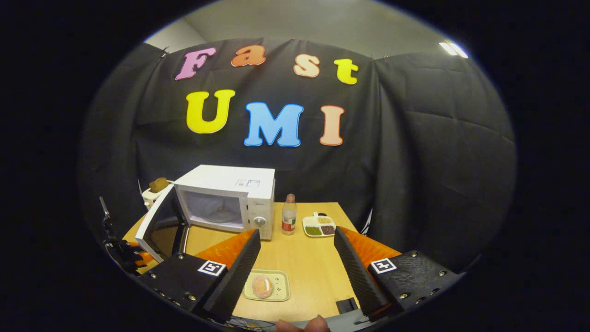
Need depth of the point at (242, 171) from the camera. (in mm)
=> 638 mm
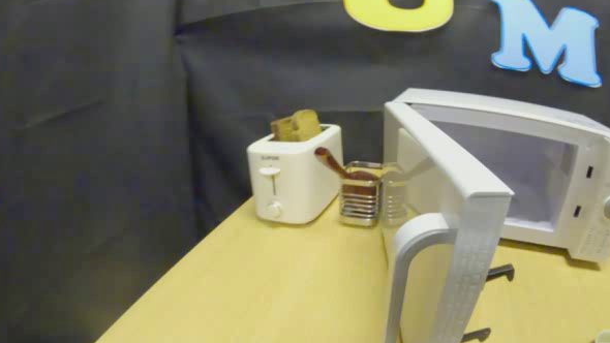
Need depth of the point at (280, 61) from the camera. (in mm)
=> 925 mm
